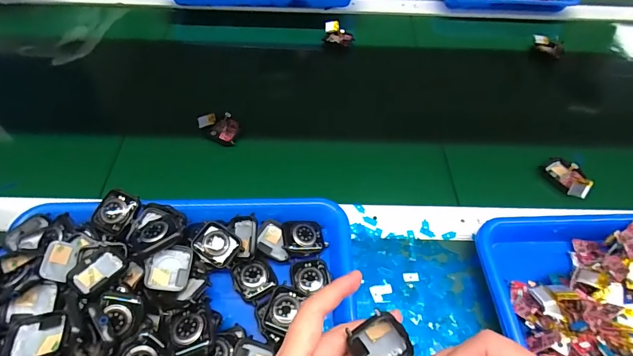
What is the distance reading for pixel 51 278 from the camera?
12.23 inches

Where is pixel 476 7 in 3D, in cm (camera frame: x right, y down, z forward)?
(28.2, -30.0, 64.8)

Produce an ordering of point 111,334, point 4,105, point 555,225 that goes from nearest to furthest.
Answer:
point 111,334
point 555,225
point 4,105

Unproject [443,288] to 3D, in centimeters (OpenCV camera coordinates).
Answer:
(12.8, 11.1, 37.1)

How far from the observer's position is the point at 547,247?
39.2 centimetres

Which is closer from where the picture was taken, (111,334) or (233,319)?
(111,334)

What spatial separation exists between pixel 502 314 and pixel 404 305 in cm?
8.5

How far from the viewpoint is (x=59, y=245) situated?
32.4cm

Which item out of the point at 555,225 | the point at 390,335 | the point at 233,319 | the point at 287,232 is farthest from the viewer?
the point at 555,225

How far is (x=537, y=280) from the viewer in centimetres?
36.4

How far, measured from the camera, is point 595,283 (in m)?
0.34

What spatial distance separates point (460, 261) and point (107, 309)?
33.2cm

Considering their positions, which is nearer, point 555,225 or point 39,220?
point 39,220

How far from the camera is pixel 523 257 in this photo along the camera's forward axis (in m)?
0.38

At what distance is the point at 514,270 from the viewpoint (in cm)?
37.1

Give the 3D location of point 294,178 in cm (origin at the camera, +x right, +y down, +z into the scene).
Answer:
(-3.6, 0.0, 59.9)

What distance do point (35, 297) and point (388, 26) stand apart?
0.63 metres

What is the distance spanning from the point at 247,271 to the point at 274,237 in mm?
47

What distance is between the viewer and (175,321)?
0.31 meters

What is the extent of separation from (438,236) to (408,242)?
3.4 cm

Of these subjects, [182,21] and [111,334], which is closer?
[111,334]

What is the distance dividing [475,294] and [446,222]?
0.265 feet

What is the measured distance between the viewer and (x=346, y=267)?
1.154 ft
